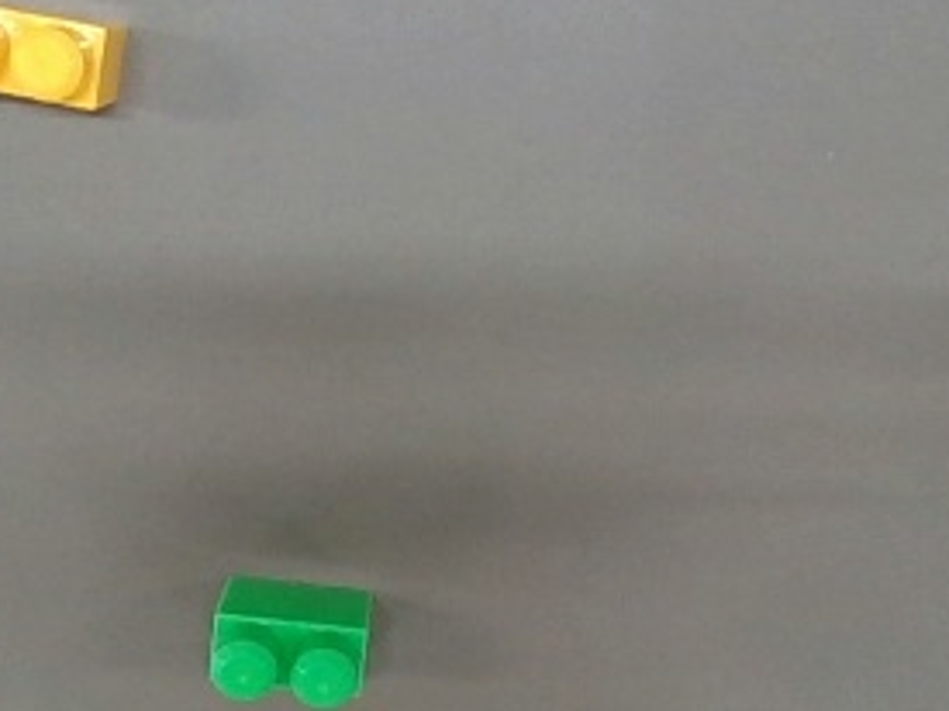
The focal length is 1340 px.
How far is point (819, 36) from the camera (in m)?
0.53
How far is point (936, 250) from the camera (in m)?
0.56
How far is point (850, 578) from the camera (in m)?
0.59
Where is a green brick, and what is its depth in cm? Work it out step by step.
Pixel: (295, 640)
Opposite edges: (210, 634), (368, 651)
Apparent span = sqrt((368 - 210)**2 + (651 - 634)**2) = 159 px
Actual span ~ 6.5 cm
Distance = focal length * actual span / apparent span = 1340 * 6.5 / 159 = 54.8 cm
